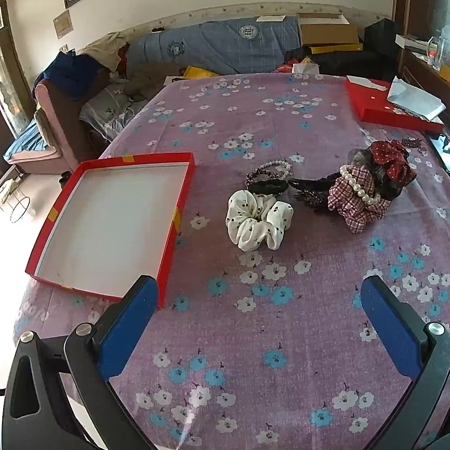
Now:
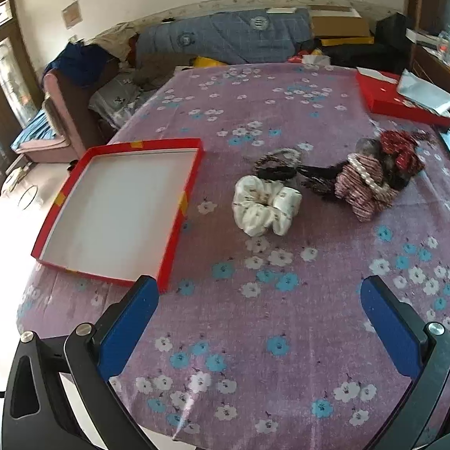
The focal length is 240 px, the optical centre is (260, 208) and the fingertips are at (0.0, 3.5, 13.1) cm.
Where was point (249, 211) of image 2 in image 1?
[242, 226]
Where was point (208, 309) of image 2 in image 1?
[204, 325]
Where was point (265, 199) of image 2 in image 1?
[258, 214]
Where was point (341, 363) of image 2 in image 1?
[338, 373]
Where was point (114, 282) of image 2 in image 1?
[110, 299]
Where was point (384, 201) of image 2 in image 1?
[377, 212]
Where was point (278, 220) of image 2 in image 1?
[271, 235]
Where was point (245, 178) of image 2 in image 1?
[237, 193]
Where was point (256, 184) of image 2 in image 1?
[248, 198]
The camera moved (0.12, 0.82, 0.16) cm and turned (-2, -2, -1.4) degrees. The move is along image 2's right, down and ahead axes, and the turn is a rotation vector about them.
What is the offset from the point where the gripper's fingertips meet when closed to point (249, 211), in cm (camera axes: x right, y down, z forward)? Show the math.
Match in image 1: (242, 226)
Lens distortion: small
Without the rotation = (242, 226) rotated by (2, 2, 1.4) degrees = (250, 217)
Disparity in y = 217 - 211 = 6 px, too small to triangulate
Depth ≈ 29.4 cm
Right of the camera = (x - centre x) · depth / focal length = (249 - 260) · 29.4 / 240 = -1.3 cm
Down from the camera = (y - centre y) · depth / focal length = (211 - 208) · 29.4 / 240 = 0.4 cm
Offset = (right, down, depth) - fingertips = (-1.3, 0.4, 29.4) - (0.0, 3.5, 13.1) = (-1.3, -3.1, 16.3) cm
Between the fingers? no
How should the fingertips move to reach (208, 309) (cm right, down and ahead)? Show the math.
Match in image 1: (204, 325)
Lens distortion: too large to triangulate
Depth ≈ 24.6 cm
Right of the camera ≈ -5.8 cm
Down from the camera ≈ 11.4 cm
Offset = (right, down, depth) - fingertips = (-5.8, 11.4, 24.6) - (0.0, 3.5, 13.1) = (-5.8, 7.9, 11.5) cm
Between the fingers? no
